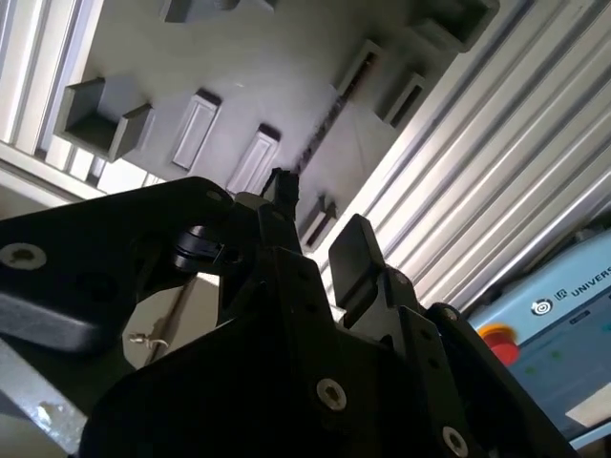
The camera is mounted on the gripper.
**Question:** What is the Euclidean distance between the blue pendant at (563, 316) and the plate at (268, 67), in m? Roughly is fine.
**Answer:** ~0.31 m.

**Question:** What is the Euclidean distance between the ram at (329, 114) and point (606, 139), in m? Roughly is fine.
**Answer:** ~0.21 m.

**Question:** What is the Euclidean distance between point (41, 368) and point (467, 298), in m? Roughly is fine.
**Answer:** ~0.35 m.

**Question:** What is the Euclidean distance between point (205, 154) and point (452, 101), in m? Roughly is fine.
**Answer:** ~0.18 m.

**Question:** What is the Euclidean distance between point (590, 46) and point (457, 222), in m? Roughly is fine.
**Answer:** ~0.15 m.

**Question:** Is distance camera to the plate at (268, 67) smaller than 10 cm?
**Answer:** No.

